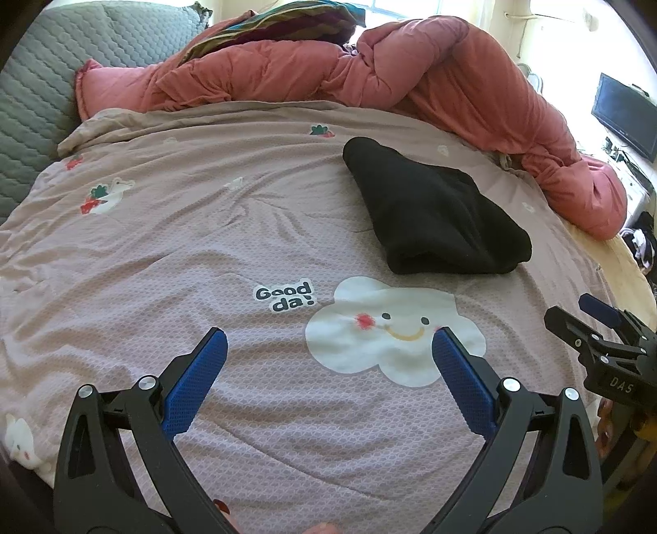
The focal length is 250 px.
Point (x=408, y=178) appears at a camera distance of 252 millimeters.
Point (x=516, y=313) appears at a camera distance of 214 millimeters.
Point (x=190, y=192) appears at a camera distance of 292 millimeters.
